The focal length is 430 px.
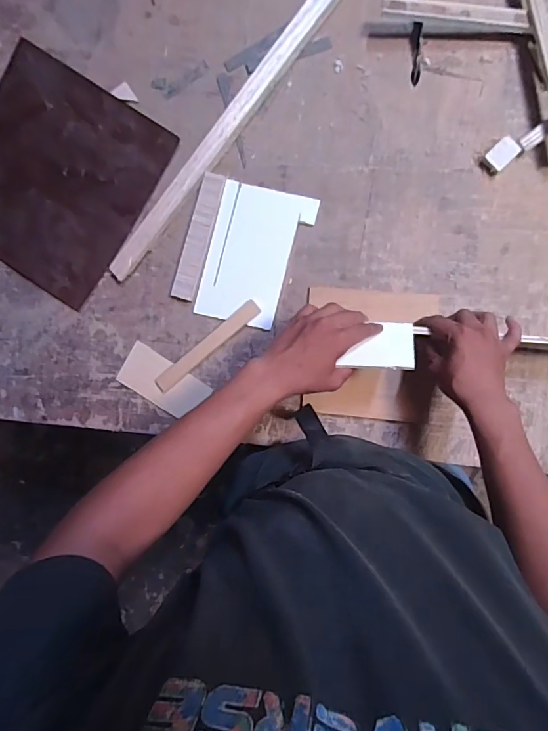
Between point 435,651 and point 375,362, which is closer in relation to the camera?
point 435,651

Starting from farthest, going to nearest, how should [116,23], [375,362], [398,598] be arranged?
[116,23] → [375,362] → [398,598]

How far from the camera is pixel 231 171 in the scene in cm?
67.3

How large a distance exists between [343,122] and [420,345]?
0.35 m

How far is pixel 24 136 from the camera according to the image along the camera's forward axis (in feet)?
2.37

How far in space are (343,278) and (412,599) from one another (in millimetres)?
485

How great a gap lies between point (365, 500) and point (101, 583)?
20.2cm

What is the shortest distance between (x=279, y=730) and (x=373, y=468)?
0.28 m

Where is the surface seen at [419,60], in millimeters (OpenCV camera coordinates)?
(209, -431, 630)

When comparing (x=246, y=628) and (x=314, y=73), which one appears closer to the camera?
(x=246, y=628)

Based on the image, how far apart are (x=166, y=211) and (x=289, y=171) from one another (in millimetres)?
193

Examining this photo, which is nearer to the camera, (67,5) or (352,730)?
(352,730)

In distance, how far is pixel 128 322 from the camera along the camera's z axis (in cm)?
69.9

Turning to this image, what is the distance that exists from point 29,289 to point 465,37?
0.75m

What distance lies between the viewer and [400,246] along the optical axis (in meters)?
0.63

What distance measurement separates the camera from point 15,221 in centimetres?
72.4

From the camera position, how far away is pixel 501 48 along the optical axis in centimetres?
61.5

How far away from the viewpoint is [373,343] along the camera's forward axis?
1.705 feet

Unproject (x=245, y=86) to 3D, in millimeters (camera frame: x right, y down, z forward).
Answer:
(-38, -401, 653)

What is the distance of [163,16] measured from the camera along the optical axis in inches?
27.12

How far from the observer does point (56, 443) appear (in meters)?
1.70

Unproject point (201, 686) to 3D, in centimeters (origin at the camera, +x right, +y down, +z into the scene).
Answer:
(-3.1, 13.9, 18.2)

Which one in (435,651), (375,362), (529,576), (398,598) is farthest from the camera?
(375,362)
